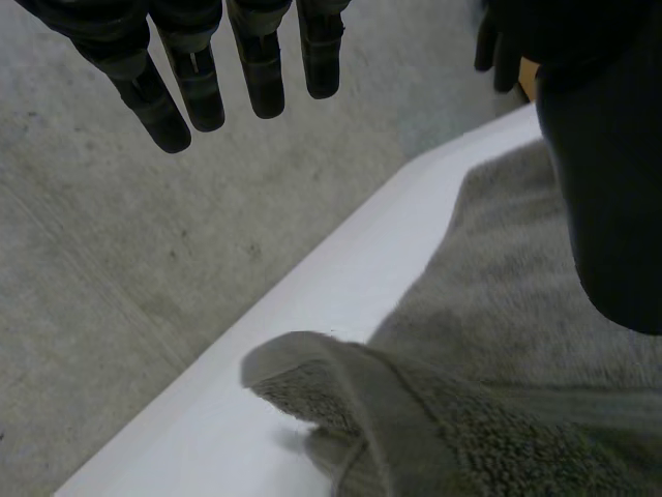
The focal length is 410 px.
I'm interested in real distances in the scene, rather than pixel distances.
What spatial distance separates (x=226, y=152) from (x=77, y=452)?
19.92 inches

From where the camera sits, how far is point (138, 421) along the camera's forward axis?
1.830ft

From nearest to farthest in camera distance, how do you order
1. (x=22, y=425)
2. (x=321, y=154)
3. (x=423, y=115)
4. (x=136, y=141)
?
1. (x=22, y=425)
2. (x=136, y=141)
3. (x=321, y=154)
4. (x=423, y=115)

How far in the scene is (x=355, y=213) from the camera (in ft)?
2.67

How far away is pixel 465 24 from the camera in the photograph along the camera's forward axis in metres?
1.14

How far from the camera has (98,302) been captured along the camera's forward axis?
23.04 inches

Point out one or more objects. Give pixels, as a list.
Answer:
- cloth (331,383)

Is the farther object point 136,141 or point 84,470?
point 136,141

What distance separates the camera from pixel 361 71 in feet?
2.98

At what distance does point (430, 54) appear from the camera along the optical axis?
1044mm

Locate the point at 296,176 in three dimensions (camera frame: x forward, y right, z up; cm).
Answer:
(78.6, -6.9, 14.6)

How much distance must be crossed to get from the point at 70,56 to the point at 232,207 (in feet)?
1.07

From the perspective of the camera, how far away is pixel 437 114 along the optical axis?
40.28 inches

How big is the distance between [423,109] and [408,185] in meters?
0.36

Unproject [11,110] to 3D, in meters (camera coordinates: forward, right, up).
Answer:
(0.559, -0.444, 0.197)

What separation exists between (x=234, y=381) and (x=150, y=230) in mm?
303

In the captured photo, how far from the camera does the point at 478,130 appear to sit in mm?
769

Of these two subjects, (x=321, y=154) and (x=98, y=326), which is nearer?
(x=98, y=326)
